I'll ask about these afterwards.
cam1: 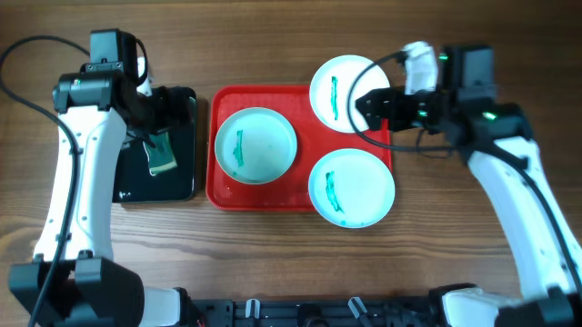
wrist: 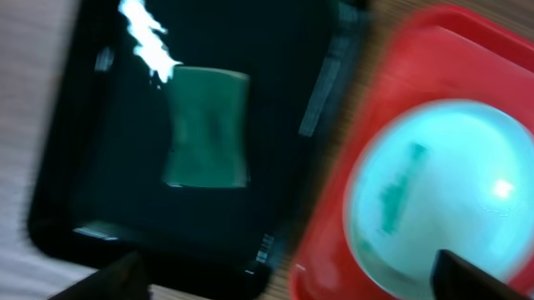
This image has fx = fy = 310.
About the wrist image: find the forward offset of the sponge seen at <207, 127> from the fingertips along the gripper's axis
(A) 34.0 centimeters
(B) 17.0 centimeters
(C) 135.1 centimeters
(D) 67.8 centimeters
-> B
